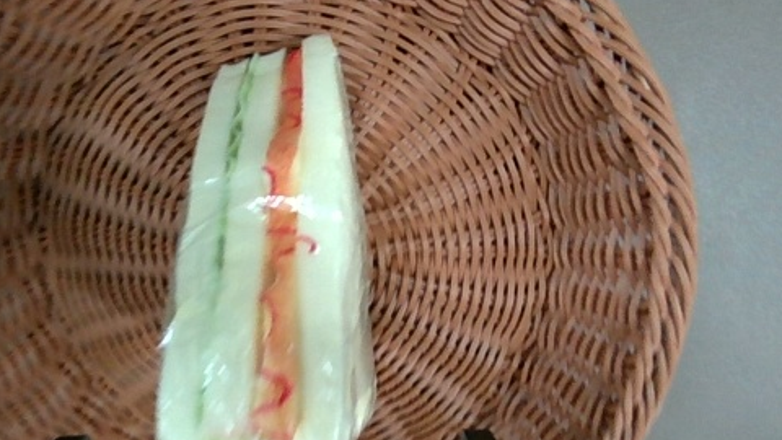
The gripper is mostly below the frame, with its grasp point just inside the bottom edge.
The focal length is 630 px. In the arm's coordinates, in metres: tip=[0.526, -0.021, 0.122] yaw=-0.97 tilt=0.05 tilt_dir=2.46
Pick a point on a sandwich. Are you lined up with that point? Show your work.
Sandwich: at (269, 290)
Going straight down, the gripper lands at: (316, 435)
Offset right in the image ≈ -0.013 m
Offset up in the image ≈ 0.034 m
Image right, in the arm's axes = (cos(yaw), sin(yaw)) = (cos(-0.97), sin(-0.97)) = (0.565, -0.825)
Image up, in the arm's axes = (-sin(yaw), cos(yaw)) = (0.825, 0.565)
Move = offset right × image right + offset up × image up = -0.013 × (0.565, -0.825) + 0.034 × (0.825, 0.565) = (0.021, 0.030) m
Target = tip + move = (0.526, -0.021) + (0.021, 0.030) = (0.547, 0.009) m
Distance to move = √(0.021² + 0.030²) = 0.037 m
Lined up (within 0.02 m)? 0.037 ≥ 0.02, so no
